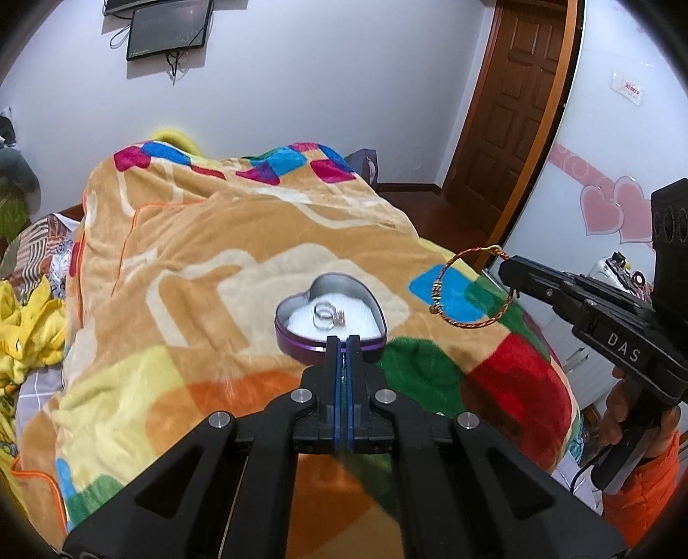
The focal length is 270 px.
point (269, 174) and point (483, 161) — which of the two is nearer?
point (269, 174)

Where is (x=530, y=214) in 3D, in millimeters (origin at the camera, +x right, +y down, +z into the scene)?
(850, -291, 971)

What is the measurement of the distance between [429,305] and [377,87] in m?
1.61

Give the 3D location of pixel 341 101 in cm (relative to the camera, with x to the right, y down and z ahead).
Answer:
(-2.3, -105.1, 132.7)

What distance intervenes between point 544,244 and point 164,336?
4.267 ft

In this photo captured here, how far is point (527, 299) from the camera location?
106.7 cm

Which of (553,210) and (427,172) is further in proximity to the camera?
(427,172)

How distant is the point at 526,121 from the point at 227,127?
1.89m

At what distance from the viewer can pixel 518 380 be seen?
0.22 meters

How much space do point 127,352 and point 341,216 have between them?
355 mm

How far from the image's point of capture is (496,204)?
1684 mm

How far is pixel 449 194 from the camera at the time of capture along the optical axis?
6.882ft

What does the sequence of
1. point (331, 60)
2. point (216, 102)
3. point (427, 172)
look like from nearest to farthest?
point (216, 102) → point (331, 60) → point (427, 172)

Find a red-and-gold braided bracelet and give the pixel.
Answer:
[471,286]

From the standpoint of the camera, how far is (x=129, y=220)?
0.38 meters

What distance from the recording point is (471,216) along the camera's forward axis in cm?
193.3

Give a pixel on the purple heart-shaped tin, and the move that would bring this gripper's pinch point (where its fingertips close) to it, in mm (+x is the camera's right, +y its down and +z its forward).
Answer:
[331, 318], offset (-13, 4, 116)

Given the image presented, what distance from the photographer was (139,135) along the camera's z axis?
0.89 m

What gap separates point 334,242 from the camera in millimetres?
364
